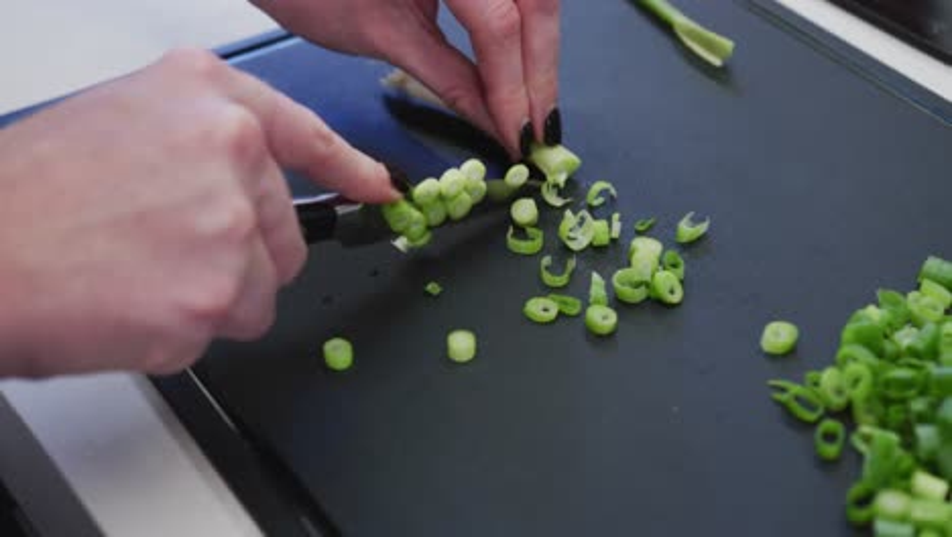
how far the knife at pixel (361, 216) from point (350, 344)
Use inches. 2.5 in
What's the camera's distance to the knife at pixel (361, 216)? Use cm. 75.8 cm
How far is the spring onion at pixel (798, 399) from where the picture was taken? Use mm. 707 mm
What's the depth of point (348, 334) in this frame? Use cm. 73.9 cm
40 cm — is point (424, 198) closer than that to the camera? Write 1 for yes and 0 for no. 0
